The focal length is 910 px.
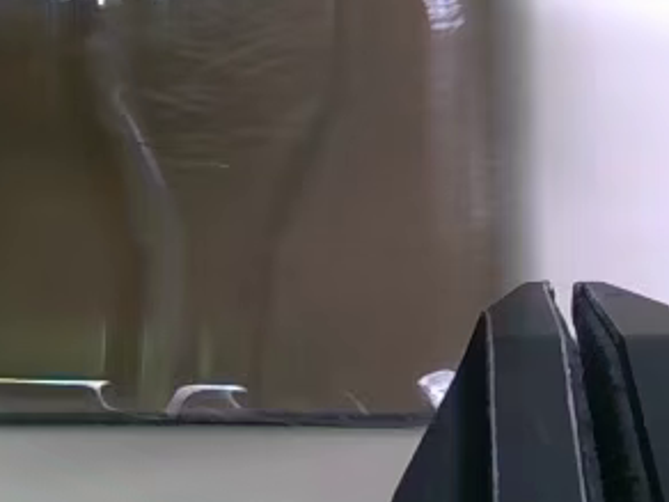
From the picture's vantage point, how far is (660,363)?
7.1 centimetres

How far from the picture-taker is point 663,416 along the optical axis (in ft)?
0.216

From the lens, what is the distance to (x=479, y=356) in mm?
78

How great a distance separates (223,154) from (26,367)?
0.120 feet

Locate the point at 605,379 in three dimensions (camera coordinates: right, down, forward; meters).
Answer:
(0.023, 0.011, 0.073)

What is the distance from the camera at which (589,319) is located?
0.263ft

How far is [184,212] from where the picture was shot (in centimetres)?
12.0

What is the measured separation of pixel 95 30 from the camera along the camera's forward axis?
123 mm

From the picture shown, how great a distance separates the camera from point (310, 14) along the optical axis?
13.4cm

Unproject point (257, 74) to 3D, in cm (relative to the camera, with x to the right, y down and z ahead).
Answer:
(-1.0, -2.5, 12.9)

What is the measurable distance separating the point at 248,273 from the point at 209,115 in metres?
0.022

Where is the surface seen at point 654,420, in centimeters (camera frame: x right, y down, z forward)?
(2.4, 1.3, 6.5)

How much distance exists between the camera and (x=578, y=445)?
6.7cm

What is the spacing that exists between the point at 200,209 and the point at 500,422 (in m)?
0.063

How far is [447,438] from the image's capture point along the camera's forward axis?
7.1 cm

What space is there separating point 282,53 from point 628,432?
3.24 inches
